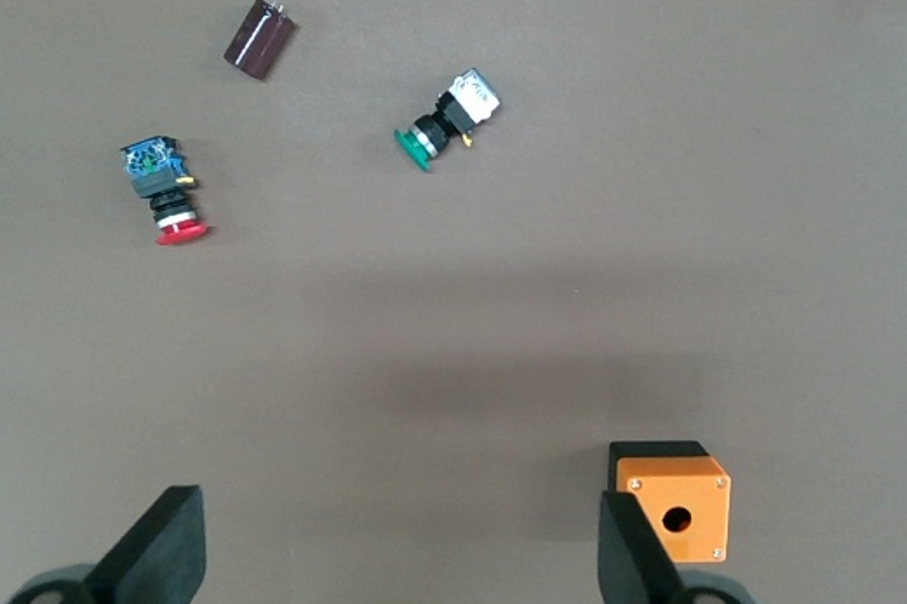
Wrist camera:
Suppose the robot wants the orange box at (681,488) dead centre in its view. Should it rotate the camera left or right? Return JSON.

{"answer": "right"}

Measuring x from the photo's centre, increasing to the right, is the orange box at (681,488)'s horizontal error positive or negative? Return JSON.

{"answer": "positive"}

